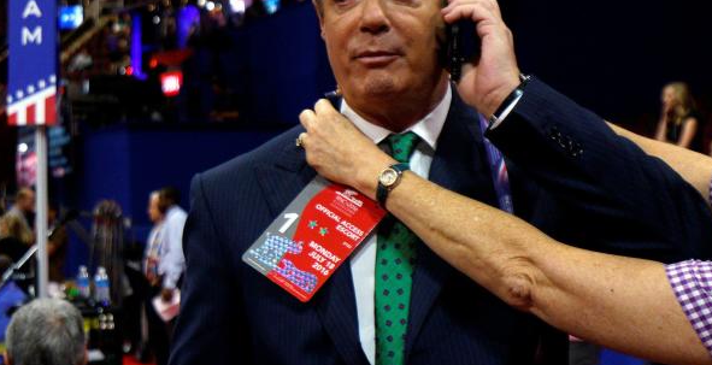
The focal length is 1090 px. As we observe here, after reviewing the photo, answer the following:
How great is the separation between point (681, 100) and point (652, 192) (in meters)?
5.42

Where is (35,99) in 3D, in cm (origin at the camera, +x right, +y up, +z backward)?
(-134, 35, -458)

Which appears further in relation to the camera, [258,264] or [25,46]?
[25,46]

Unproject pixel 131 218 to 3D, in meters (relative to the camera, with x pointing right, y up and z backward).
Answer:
(-2.52, -0.41, -12.26)

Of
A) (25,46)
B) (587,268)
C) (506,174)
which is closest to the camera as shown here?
(587,268)

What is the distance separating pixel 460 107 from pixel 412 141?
93 millimetres

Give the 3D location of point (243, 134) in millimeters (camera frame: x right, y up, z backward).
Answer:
(-1222, 525, -11911)

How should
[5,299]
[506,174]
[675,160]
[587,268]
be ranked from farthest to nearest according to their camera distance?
[5,299] > [675,160] > [506,174] > [587,268]

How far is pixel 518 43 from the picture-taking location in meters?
8.76

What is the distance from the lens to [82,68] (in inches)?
692

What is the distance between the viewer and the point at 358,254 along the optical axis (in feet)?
4.44

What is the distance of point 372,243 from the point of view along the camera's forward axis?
1362mm

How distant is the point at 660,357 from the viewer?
1174 millimetres

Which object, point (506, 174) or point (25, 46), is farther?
point (25, 46)

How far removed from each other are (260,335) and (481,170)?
0.36 meters

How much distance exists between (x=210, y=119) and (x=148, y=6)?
4126mm

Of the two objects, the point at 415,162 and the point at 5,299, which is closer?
the point at 415,162

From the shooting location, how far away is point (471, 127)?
4.82 feet

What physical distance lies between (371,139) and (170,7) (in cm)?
1511

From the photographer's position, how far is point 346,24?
141cm

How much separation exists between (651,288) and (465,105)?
42 cm

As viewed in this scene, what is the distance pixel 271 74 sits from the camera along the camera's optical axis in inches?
494

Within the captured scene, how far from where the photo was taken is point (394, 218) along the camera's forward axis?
4.45ft
